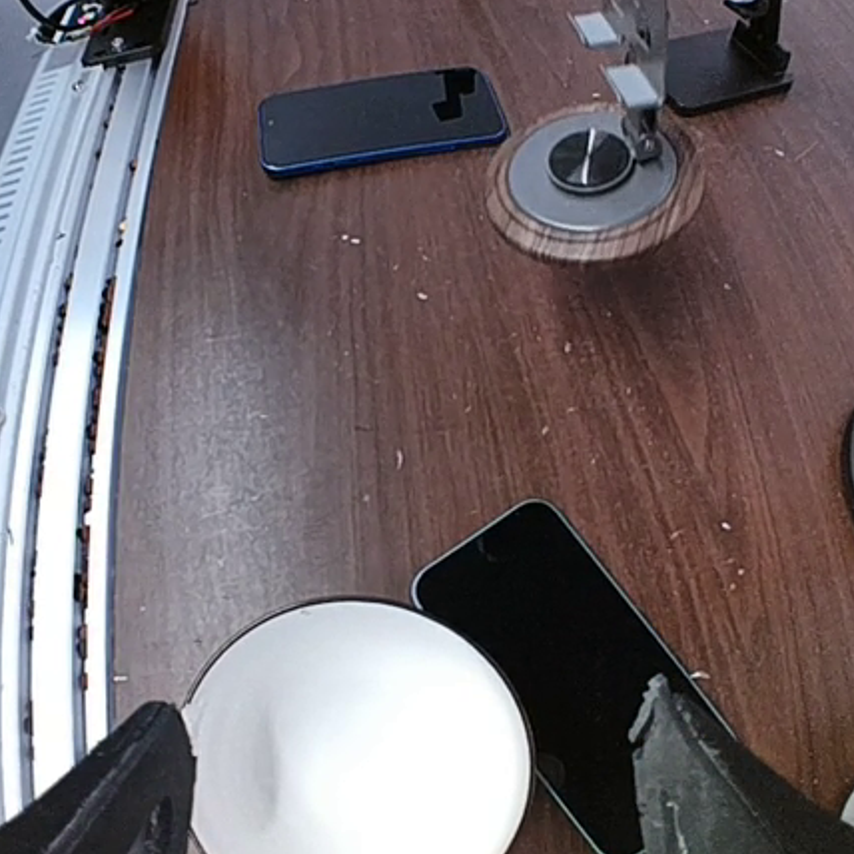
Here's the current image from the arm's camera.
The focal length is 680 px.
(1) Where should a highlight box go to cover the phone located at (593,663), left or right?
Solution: right
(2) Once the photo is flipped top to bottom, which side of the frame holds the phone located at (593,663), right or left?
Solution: right
